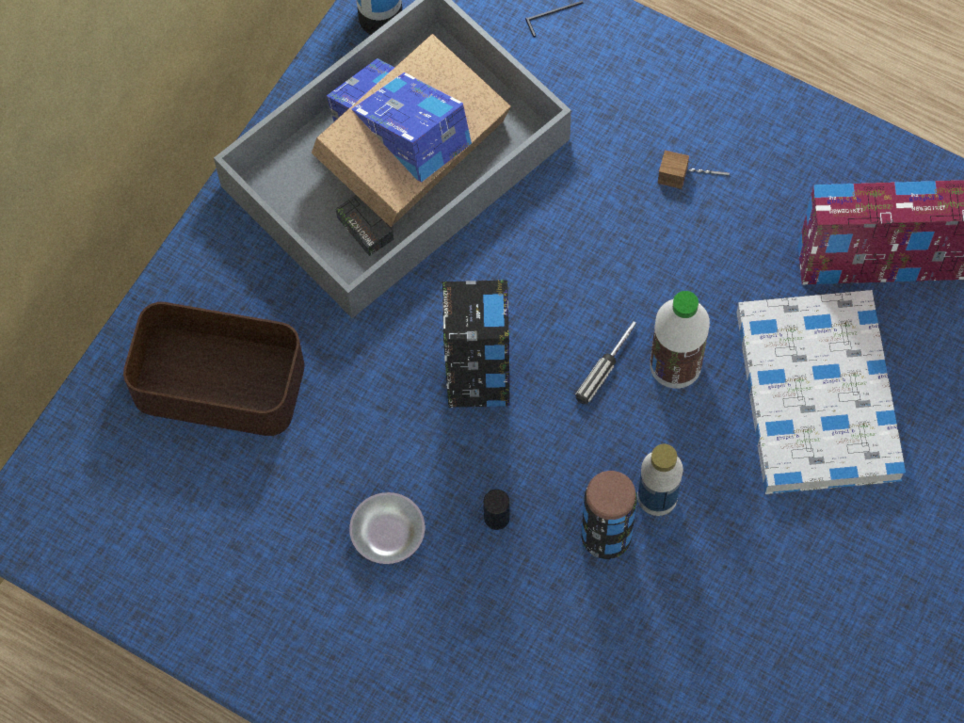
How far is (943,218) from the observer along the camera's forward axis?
2656 mm

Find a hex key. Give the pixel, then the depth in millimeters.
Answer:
[547, 13], 2970 millimeters

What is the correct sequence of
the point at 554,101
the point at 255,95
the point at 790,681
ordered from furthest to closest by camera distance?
the point at 255,95
the point at 554,101
the point at 790,681

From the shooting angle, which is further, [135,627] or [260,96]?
[260,96]

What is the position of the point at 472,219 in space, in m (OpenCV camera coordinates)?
(-0.013, -0.183, 2.850)

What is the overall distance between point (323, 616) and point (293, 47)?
1043 mm

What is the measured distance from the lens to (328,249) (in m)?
2.832

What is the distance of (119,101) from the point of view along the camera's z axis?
2865 millimetres

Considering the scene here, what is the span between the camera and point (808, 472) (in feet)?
8.766

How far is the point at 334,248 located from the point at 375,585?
1.496ft

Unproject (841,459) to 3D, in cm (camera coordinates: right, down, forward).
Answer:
(43.6, 11.9, 267.8)

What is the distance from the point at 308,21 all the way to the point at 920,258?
1070 mm

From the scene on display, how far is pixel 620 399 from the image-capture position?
9.008ft

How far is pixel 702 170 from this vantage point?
2870mm

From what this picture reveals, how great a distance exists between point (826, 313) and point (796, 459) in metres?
0.202

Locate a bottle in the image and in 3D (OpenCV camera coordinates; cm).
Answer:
(679,341), at (23.5, -2.4, 263.0)

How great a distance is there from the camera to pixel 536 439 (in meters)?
2.726

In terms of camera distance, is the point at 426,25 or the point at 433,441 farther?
the point at 426,25

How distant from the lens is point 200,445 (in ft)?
8.954
